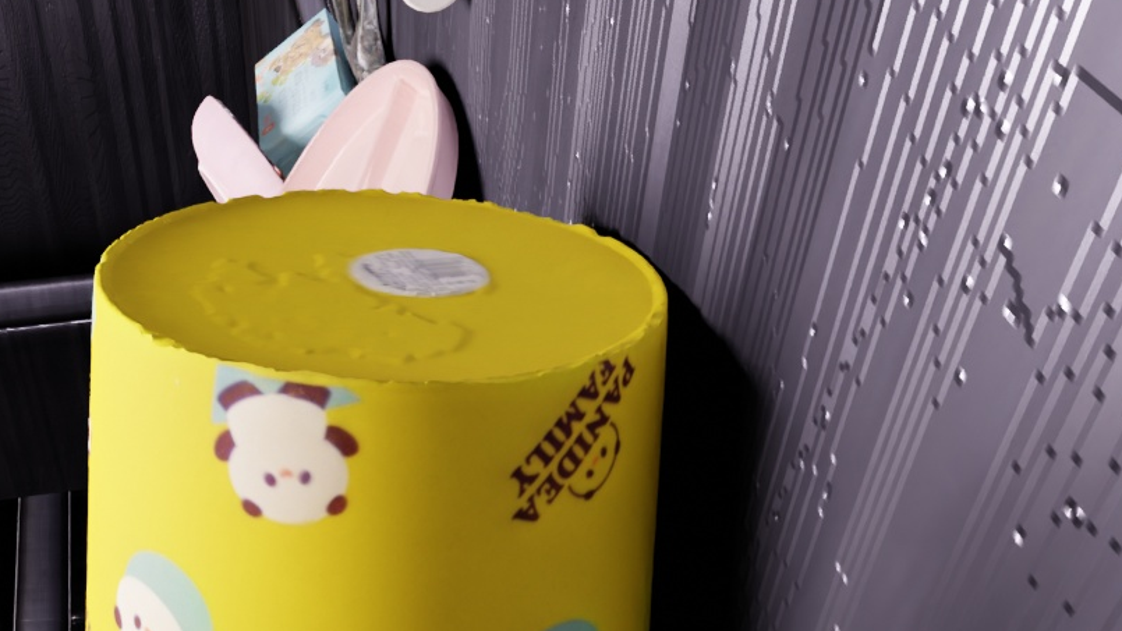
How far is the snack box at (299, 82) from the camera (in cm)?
95.5
